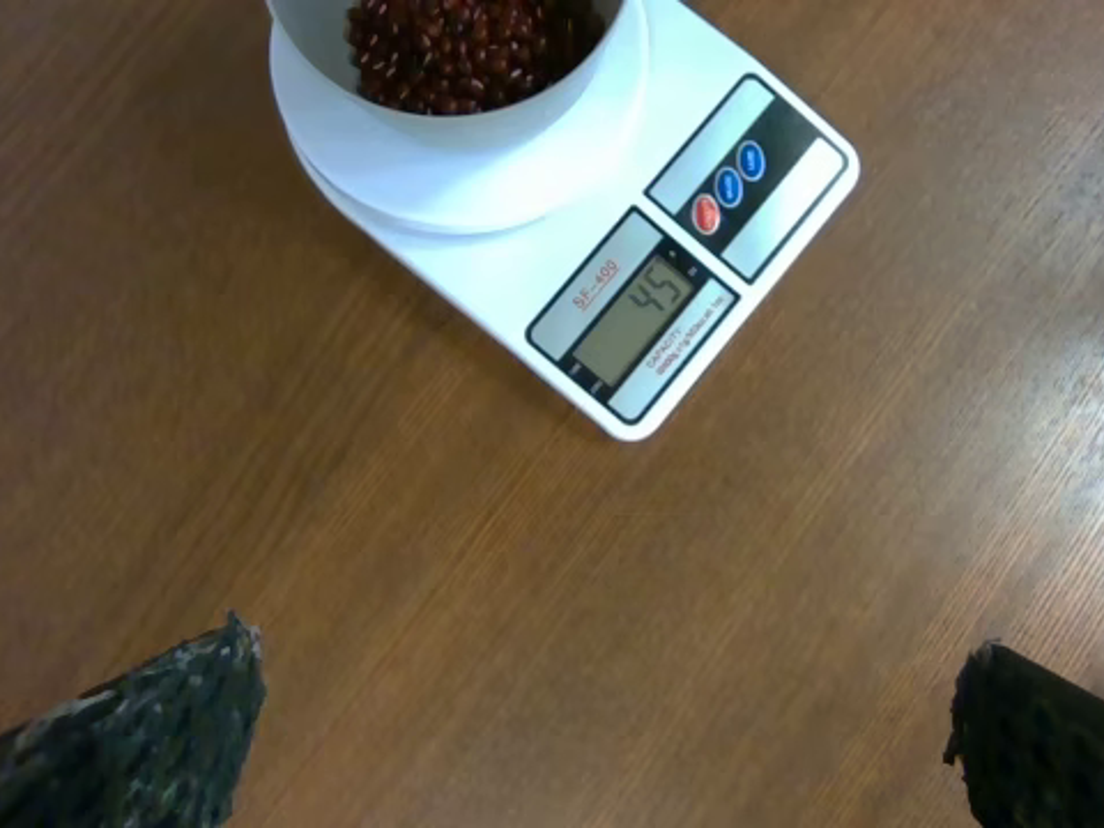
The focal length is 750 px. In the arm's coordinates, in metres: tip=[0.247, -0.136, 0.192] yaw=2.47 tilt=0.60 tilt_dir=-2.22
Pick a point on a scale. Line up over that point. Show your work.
Scale: at (606, 233)
Where the gripper would land: (622, 573)
Offset right in the picture ≈ -0.008 m
Offset up in the picture ≈ 0.132 m
Picture right, in the arm's axes = (cos(yaw), sin(yaw)) = (cos(2.47), sin(2.47)) = (-0.783, 0.622)
Picture up, in the arm's axes = (-sin(yaw), cos(yaw)) = (-0.622, -0.783)
Move = offset right * picture right + offset up * picture up = -0.008 * (-0.783, 0.622) + 0.132 * (-0.622, -0.783) = (-0.076, -0.108) m
Goal = tip + move = (0.247, -0.136) + (-0.076, -0.108) = (0.171, -0.244) m
Length of the move = sqrt((-0.076)^2 + (-0.108)^2) = 0.132 m
Already lined up (within 0.02 m)? 0.132 >= 0.02, so no
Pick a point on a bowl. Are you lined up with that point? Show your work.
Bowl: at (458, 134)
Where the gripper would land: (622, 573)
Offset right in the picture ≈ -0.054 m
Offset up in the picture ≈ 0.144 m
Picture right, in the arm's axes = (cos(yaw), sin(yaw)) = (cos(2.47), sin(2.47)) = (-0.783, 0.622)
Picture up, in the arm's axes = (-sin(yaw), cos(yaw)) = (-0.622, -0.783)
Move = offset right * picture right + offset up * picture up = -0.054 * (-0.783, 0.622) + 0.144 * (-0.622, -0.783) = (-0.047, -0.146) m
Goal = tip + move = (0.247, -0.136) + (-0.047, -0.146) = (0.200, -0.282) m
Length of the move = sqrt((-0.047)^2 + (-0.146)^2) = 0.153 m
Lined up (within 0.02 m)? 0.153 >= 0.02, so no
